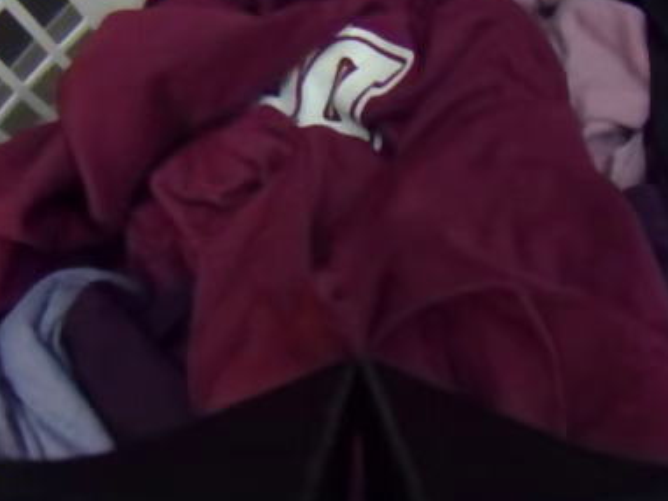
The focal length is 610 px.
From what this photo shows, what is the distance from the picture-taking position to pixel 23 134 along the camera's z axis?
19.0 cm

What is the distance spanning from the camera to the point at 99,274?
0.190 meters

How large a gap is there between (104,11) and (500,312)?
19.9 cm

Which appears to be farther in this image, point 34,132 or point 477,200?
point 34,132

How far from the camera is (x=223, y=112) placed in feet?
0.678

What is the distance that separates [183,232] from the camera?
19.5cm

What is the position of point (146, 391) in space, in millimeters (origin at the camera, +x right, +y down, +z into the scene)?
(-57, 43, 175)

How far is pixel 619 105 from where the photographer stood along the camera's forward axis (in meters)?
0.191

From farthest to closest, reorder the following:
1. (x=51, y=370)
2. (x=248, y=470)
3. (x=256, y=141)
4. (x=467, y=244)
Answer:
(x=256, y=141), (x=51, y=370), (x=467, y=244), (x=248, y=470)

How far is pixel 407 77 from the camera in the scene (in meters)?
0.202

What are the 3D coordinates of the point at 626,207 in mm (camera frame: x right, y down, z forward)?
(79, -11, 151)

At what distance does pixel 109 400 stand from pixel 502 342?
0.383 feet

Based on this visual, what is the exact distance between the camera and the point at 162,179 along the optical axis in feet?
0.653

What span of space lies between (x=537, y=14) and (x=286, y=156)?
125mm

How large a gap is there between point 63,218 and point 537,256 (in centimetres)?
15.2

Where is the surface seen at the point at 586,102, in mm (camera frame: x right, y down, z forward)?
(89, -52, 195)

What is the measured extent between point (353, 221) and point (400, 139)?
1.43 inches

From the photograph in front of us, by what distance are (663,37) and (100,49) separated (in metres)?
0.199

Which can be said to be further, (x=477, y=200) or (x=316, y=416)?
(x=477, y=200)

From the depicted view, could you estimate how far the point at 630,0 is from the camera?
0.686 ft

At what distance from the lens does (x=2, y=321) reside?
18.1 cm

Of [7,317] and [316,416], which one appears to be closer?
[316,416]

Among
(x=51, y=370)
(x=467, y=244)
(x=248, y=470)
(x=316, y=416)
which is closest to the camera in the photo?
(x=248, y=470)
